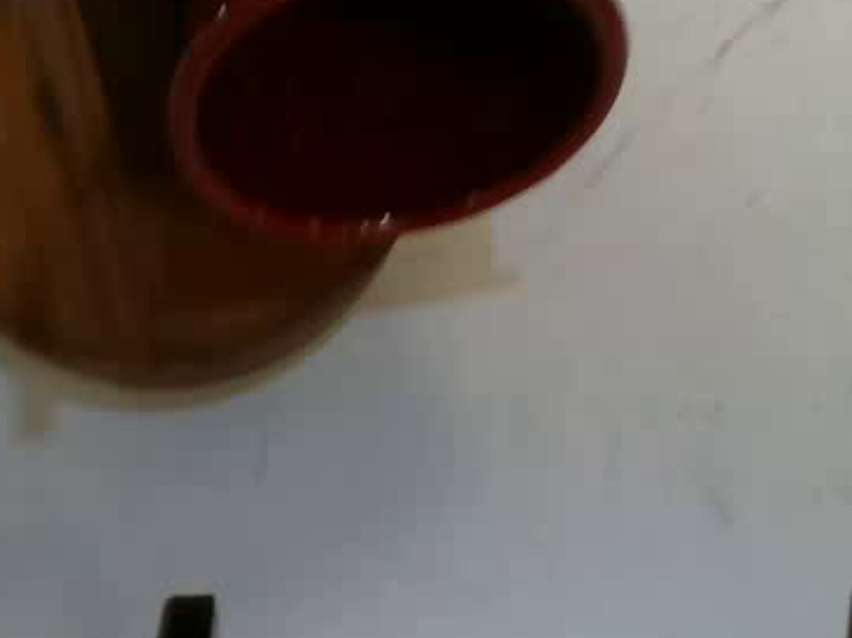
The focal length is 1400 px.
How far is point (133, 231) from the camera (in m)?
0.385
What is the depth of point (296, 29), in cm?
37.1
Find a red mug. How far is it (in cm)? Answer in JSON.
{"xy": [403, 54], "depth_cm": 36.5}
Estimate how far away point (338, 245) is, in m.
0.379
